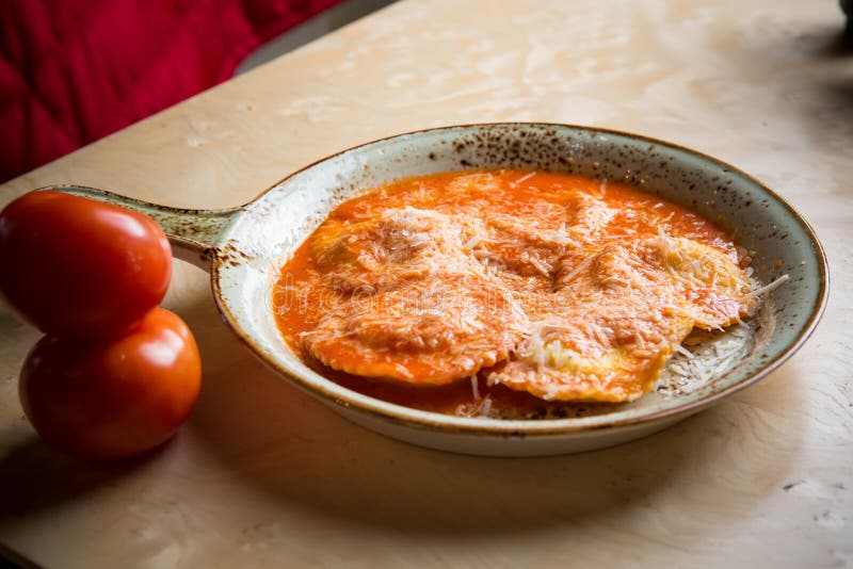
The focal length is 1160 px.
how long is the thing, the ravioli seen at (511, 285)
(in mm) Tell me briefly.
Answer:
Roughly 173 mm.
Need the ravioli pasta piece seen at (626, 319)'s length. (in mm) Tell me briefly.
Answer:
Around 89 mm, longest side.
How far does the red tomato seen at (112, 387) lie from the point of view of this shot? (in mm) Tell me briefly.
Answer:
Close to 363 mm.
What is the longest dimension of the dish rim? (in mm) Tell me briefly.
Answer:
close to 173 mm
